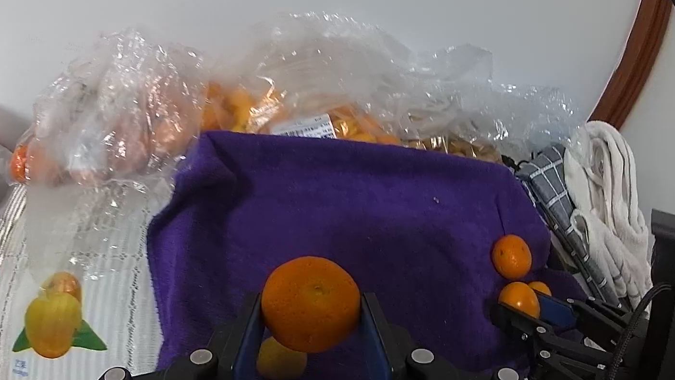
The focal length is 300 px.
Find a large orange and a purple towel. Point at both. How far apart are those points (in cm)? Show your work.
Large orange: pixel (311, 300), depth: about 9.9 cm
Purple towel: pixel (412, 222), depth: about 24.7 cm
Offset across the image: about 9.3 cm
Depth offset = 24.7 - 9.9 = 14.8 cm
Distance = sqrt(offset across the image^2 + depth offset^2) = sqrt(9.3^2 + 14.8^2) = 17.5 cm
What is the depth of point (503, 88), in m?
0.270
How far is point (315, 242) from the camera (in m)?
0.216
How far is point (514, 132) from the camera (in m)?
0.253
